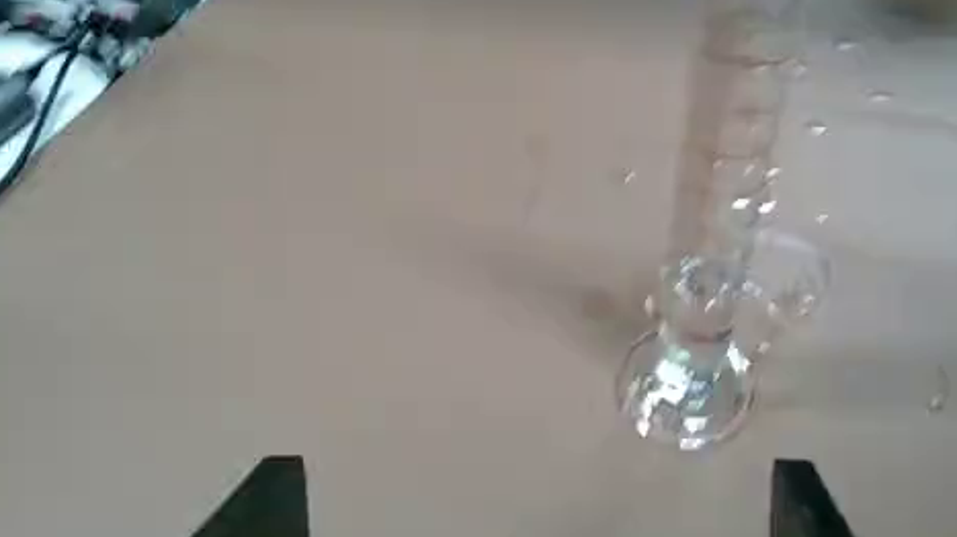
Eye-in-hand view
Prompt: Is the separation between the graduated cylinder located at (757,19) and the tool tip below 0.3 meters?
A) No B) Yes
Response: B) Yes

